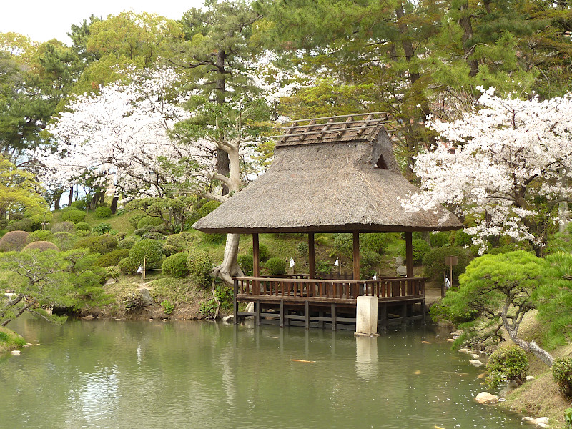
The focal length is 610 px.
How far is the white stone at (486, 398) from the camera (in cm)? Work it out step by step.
Opposite edges: (474, 398), (498, 398)
True span ≈ 40.0 cm
Span in pixels = 498 − 474 = 24 px
Distance from the camera = focal length × true span ÷ span in pixels = 610 × 40.0 ÷ 24 = 1016.7 cm
